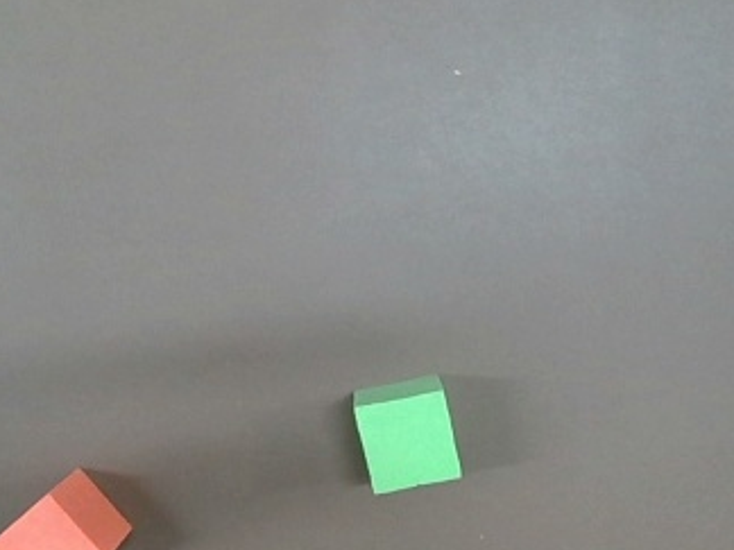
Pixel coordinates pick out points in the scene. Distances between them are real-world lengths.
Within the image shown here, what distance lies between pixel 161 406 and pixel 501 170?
291 mm

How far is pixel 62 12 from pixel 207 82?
0.109 m

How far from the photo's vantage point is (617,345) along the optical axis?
0.610 m

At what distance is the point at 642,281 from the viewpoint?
0.607 m

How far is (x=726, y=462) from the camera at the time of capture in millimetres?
614

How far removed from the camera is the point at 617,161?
23.68 inches

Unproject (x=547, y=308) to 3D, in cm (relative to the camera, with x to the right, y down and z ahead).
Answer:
(12.6, 2.4, 61.0)

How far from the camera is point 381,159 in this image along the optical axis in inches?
23.88

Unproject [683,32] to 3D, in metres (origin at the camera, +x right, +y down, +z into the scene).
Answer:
(0.213, -0.163, 0.594)

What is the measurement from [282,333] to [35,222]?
0.621 feet

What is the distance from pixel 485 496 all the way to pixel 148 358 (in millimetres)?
260

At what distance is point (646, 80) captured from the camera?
597 mm

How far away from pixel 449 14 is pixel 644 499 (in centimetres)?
36.6

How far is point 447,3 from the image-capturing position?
0.597 m

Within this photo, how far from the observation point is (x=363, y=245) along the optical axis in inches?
24.07

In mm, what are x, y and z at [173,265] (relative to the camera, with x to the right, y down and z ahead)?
(-135, -6, 616)

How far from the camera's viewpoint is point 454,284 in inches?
24.06

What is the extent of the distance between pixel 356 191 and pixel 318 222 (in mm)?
34
